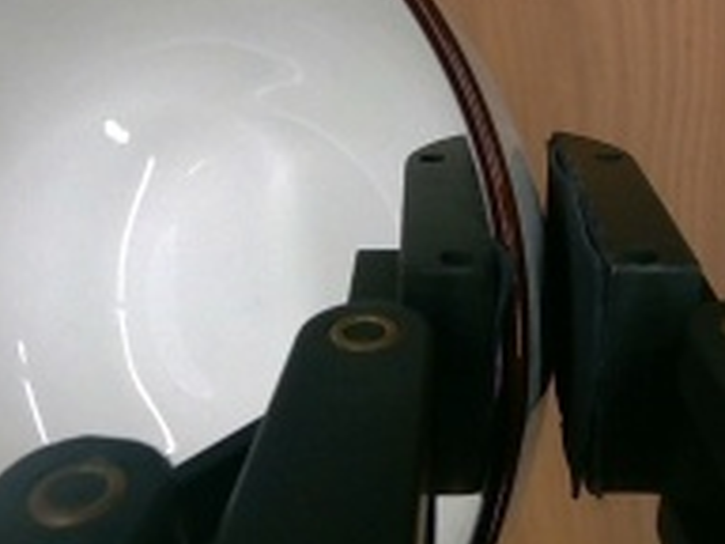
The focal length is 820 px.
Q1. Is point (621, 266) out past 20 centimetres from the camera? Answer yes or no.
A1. no

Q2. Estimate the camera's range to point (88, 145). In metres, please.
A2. Its depth is about 0.163 metres.

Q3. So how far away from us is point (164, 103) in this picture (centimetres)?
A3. Somewhere near 15.7 centimetres.

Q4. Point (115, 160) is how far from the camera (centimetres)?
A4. That's 16.5 centimetres.

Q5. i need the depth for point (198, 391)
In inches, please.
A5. That's 6.7 inches.

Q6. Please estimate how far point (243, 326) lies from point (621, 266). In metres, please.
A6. About 0.101 metres apart.

